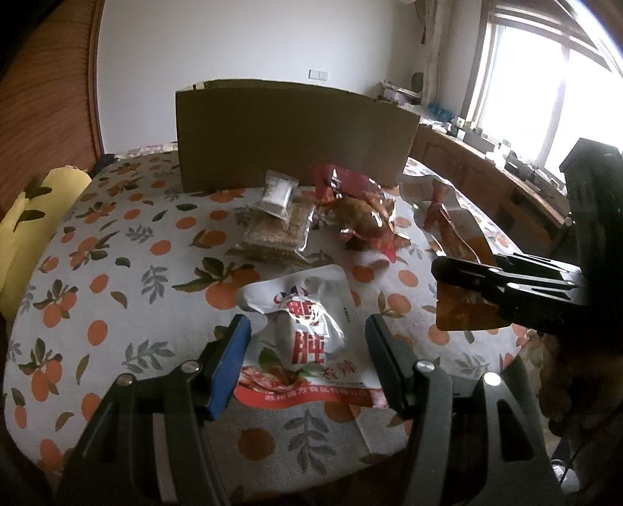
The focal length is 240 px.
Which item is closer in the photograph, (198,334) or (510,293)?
(510,293)

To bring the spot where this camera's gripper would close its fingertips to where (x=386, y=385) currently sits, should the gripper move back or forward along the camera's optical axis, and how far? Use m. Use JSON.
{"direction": "back", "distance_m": 0.049}

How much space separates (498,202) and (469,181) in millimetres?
252

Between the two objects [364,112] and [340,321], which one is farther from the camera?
[364,112]

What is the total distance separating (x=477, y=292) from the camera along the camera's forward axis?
132 millimetres

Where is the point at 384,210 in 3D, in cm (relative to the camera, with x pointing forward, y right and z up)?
(23.0, 7.5, 4.8)

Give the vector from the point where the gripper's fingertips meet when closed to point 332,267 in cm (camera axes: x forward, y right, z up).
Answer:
(1.5, 1.4, 2.9)

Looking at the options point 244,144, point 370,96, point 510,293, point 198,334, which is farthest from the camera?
point 370,96

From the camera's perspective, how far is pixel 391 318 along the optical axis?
0.559 feet

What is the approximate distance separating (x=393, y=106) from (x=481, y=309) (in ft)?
0.830

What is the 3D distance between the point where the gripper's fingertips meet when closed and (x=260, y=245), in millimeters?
75

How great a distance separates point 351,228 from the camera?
8.02 inches

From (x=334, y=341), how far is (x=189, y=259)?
0.447ft

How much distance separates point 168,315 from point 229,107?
200 millimetres

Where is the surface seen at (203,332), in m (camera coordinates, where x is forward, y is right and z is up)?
(0.138, -0.068, -0.048)

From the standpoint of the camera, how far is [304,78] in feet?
5.288

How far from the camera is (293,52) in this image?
1411mm

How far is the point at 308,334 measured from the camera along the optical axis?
0.111 m

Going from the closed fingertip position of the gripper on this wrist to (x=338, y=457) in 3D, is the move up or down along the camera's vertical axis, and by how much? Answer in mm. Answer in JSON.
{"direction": "down", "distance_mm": 70}

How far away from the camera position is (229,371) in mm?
81

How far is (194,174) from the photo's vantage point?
0.241m

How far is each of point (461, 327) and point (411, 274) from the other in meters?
0.083

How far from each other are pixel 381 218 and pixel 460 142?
1.680 metres

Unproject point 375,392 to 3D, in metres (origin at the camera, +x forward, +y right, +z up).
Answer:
(0.099, 0.032, -0.065)

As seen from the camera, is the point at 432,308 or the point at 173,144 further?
the point at 173,144

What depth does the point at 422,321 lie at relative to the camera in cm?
17.1

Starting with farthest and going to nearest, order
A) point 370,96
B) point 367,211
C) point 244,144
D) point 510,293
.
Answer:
point 370,96, point 244,144, point 367,211, point 510,293
